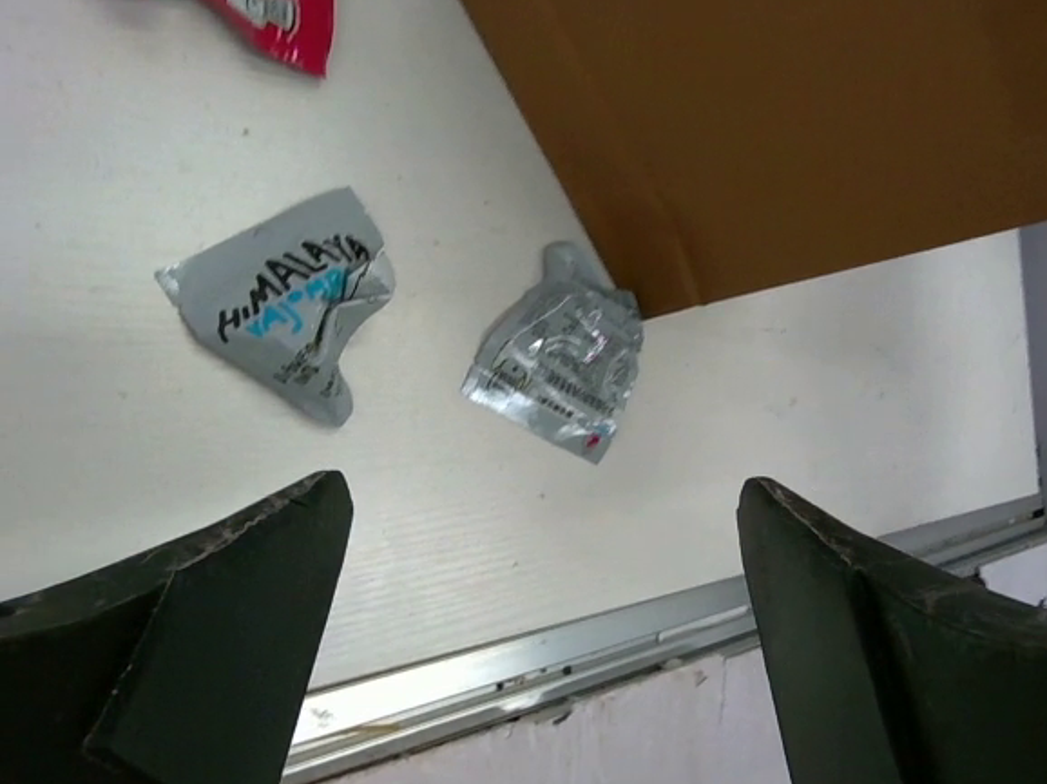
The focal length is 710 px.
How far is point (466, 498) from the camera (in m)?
0.353
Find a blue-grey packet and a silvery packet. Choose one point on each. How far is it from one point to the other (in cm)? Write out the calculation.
Blue-grey packet: at (290, 305), depth ≈ 28.7 cm
Silvery packet: at (553, 353), depth ≈ 37.2 cm
Gap across the image ≈ 10.6 cm
Depth gap = 37.2 − 28.7 = 8.5 cm
Distance = √(gap across the image² + depth gap²) = √(10.6² + 8.5²) = 13.6 cm
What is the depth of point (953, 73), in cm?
22.7
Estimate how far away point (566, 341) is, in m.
0.373
